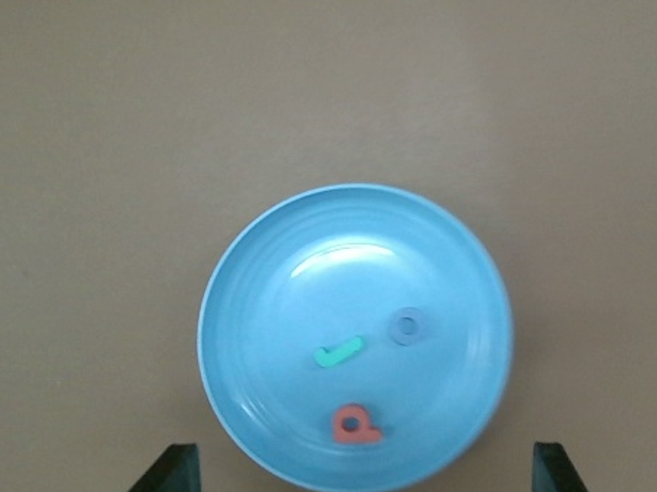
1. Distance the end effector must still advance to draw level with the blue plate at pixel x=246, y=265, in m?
0.202 metres
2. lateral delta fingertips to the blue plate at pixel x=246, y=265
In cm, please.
9.1 centimetres left
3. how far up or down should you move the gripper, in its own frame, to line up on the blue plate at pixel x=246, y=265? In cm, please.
2.9 centimetres up
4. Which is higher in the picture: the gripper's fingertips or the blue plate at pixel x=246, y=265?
the blue plate at pixel x=246, y=265
